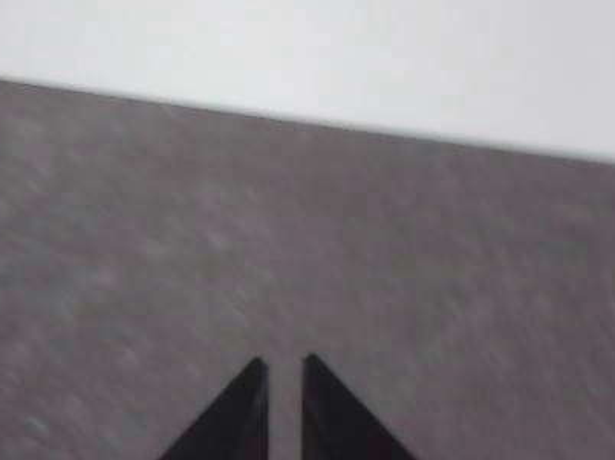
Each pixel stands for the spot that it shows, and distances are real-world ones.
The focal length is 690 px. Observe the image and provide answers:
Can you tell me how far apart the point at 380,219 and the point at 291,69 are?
22.0cm

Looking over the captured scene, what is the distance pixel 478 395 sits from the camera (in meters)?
0.39

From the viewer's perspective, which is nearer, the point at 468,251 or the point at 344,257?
the point at 344,257

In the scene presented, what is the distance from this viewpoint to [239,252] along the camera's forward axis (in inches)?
18.94

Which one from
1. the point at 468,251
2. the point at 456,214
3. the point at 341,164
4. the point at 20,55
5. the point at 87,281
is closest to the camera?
the point at 87,281

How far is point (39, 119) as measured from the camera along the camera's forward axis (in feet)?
2.09

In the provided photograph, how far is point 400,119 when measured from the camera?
28.29 inches

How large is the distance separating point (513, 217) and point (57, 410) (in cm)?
40.9

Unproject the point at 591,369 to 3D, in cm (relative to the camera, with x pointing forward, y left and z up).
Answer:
(42.5, -17.0, -8.4)

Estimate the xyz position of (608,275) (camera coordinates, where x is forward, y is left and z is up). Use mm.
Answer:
(530, -225, -34)

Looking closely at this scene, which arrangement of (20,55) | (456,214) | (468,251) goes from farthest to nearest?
1. (20,55)
2. (456,214)
3. (468,251)

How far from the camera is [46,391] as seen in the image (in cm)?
34.0

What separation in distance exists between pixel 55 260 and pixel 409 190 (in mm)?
312

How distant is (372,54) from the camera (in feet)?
2.24

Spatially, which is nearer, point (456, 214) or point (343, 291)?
point (343, 291)

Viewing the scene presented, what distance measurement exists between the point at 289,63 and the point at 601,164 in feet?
1.13

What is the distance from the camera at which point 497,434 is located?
36.4 cm

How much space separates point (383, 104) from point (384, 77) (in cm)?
2.9

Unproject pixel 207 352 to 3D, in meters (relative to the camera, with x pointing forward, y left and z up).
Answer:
(0.384, 0.056, -0.068)

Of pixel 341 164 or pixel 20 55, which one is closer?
pixel 341 164

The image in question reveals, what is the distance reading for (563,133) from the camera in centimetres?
72.1

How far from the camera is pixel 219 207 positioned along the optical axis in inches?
21.13

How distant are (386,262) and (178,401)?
20.5 cm
